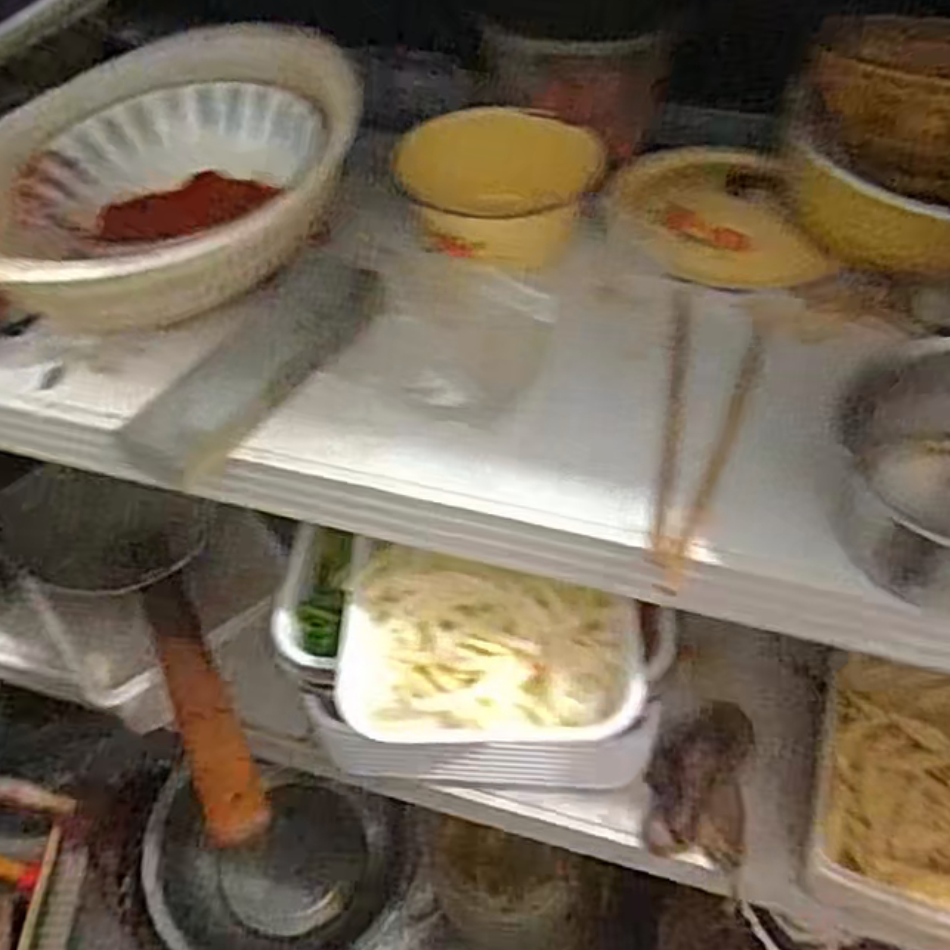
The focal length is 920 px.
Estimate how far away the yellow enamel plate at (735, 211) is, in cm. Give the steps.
Edge pixels: (611, 183), (835, 269)
True span ≈ 17.5 cm
Apparent span = √((835 − 611)² + (269 − 183)²) = 240 px
Distance = focal length × true span / apparent span = 920 × 17.5 / 240 = 67.1 cm
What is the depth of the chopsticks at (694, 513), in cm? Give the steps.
Edge pixels: (681, 288), (670, 595)
True span ≈ 18.7 cm
Apparent span = √((681 − 670)² + (595 − 288)²) = 307 px
Distance = focal length × true span / apparent span = 920 × 18.7 / 307 = 56.0 cm
